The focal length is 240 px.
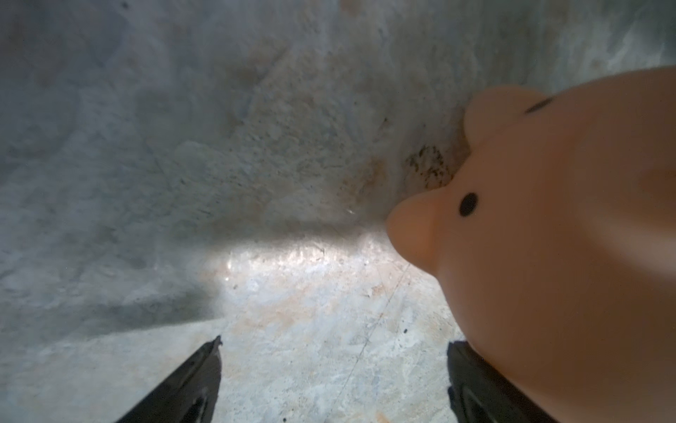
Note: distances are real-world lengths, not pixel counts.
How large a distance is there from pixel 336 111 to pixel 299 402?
0.156 m

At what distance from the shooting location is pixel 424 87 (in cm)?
9.8

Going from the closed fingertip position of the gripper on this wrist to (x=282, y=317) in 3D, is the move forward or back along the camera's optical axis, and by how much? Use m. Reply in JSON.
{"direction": "forward", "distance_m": 0.023}

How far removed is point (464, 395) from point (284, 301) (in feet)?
0.261

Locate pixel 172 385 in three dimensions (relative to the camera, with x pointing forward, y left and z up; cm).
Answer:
(7.2, 4.9, -4.8)

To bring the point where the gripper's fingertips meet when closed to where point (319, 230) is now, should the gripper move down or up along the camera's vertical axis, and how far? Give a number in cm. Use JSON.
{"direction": "up", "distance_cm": 4.4}

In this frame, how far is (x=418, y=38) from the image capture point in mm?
91

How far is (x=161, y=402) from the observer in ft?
0.214

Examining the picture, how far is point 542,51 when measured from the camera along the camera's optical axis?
11.0cm

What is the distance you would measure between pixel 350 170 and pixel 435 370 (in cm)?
16.9

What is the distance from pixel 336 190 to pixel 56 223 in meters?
0.096

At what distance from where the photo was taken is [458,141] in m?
0.113

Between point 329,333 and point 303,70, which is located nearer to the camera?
point 303,70

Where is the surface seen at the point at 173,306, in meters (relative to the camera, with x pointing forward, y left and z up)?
(0.099, 0.067, -0.036)

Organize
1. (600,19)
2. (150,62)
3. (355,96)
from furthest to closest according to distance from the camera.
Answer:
(600,19) → (355,96) → (150,62)

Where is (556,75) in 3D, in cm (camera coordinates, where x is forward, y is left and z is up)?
(11.7, -11.1, 6.5)

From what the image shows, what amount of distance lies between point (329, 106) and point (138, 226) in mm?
80

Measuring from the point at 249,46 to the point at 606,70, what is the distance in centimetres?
18.2

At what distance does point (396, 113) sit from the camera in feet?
0.325

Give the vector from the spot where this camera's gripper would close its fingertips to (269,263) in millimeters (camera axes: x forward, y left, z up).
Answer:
(10, 28, 30)

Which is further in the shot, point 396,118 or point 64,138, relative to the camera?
point 396,118

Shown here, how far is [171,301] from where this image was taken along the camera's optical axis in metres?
0.098

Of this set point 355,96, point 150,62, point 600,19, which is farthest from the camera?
point 600,19

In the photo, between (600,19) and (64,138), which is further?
(600,19)

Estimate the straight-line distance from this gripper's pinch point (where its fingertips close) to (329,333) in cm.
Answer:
3.9

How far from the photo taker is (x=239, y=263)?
3.98 inches

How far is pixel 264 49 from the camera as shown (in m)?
0.077
